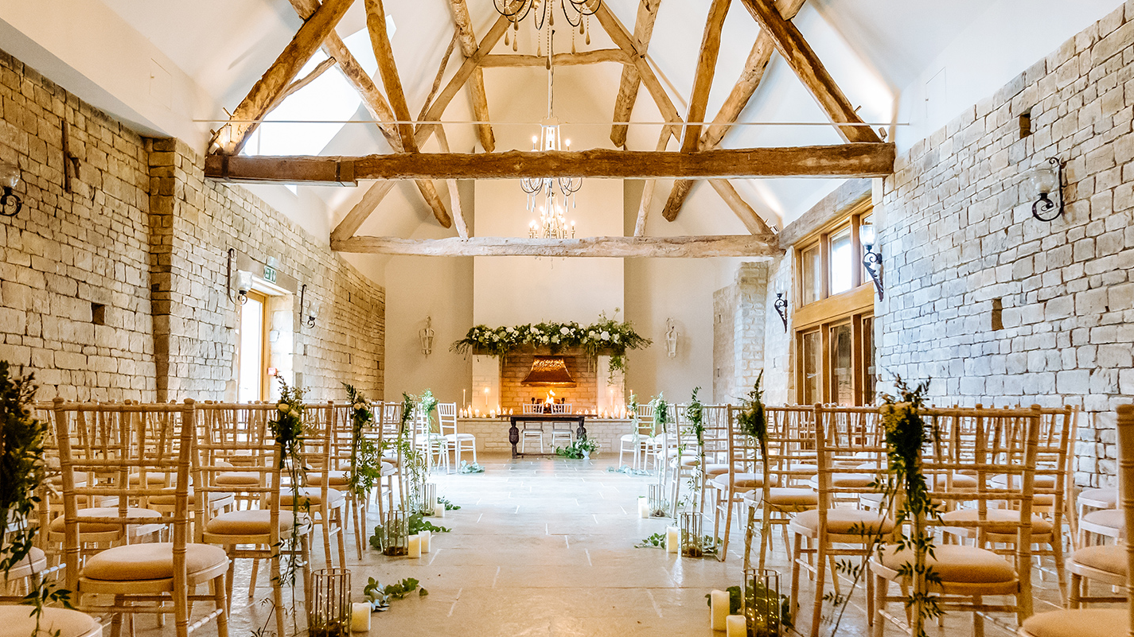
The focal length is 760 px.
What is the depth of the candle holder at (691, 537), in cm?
452.0
